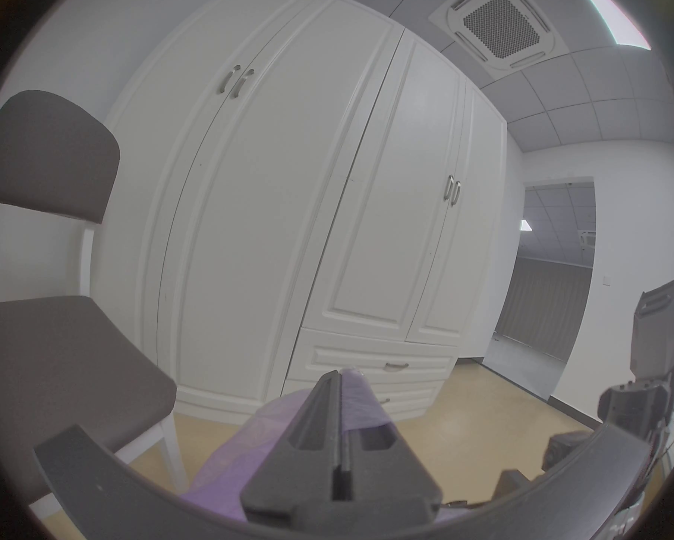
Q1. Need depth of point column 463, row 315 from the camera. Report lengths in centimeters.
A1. Roughly 77.3 cm.

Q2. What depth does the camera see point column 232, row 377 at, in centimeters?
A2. Roughly 49.0 cm.

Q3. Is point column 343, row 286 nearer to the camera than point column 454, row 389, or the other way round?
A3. Point column 343, row 286.

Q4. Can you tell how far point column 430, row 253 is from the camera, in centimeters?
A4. Roughly 64.9 cm.

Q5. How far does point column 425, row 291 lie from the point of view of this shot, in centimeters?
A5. Roughly 66.7 cm.

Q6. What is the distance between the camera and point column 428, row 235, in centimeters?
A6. Roughly 63.4 cm.

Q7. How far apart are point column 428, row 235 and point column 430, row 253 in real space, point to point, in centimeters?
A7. Roughly 6.6 cm.

